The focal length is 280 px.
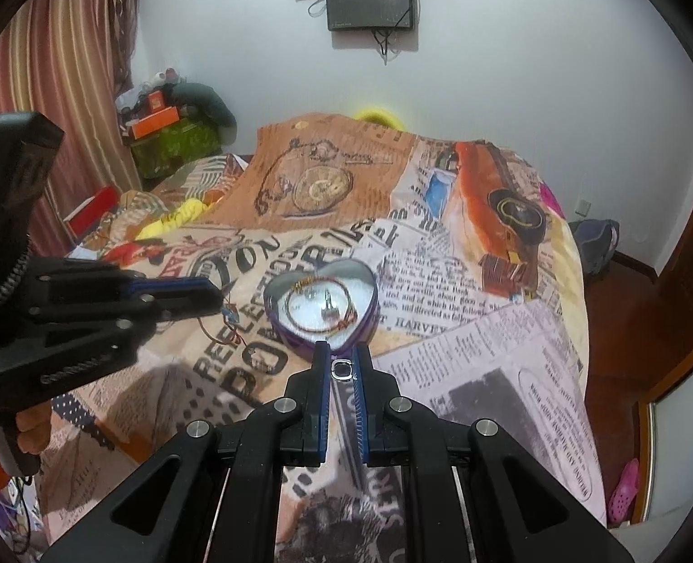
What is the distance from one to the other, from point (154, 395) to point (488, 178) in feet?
2.37

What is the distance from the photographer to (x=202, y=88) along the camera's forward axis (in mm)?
1176

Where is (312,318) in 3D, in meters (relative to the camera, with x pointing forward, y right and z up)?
(0.239, -0.030, -0.032)

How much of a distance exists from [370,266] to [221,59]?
1757 mm

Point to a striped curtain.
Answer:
[64,96]

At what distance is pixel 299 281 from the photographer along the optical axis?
0.853 ft

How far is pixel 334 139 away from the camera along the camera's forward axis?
602 millimetres

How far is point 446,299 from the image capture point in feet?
0.88

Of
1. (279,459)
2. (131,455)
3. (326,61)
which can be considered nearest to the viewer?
(279,459)

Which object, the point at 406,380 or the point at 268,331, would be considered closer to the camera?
the point at 406,380

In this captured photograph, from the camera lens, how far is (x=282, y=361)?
9.09 inches

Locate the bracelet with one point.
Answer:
[220, 320]

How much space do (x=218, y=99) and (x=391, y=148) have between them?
1287 millimetres

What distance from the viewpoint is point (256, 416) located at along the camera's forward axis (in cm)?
7.3

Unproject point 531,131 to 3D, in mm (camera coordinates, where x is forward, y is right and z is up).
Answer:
(991, 906, 723)

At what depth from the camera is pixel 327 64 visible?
1102 mm

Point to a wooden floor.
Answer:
(625, 308)

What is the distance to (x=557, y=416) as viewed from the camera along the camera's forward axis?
0.520 feet

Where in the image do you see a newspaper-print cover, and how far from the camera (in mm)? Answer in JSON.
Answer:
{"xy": [503, 345], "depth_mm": 225}

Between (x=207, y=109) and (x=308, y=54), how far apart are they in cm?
67.3

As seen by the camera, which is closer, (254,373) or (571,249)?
(254,373)
